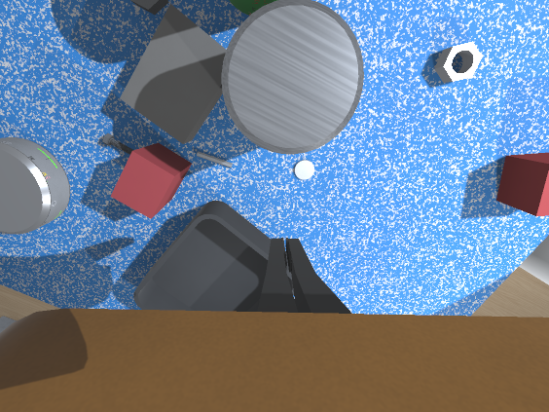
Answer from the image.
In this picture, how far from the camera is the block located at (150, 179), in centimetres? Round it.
Roughly 22 cm
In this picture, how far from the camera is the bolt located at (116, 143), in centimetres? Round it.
Roughly 25 cm
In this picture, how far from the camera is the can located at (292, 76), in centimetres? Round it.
Roughly 15 cm
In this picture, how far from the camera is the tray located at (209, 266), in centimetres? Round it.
Roughly 30 cm
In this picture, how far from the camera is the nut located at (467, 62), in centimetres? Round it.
Roughly 24 cm
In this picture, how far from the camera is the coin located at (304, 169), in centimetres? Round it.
Roughly 27 cm
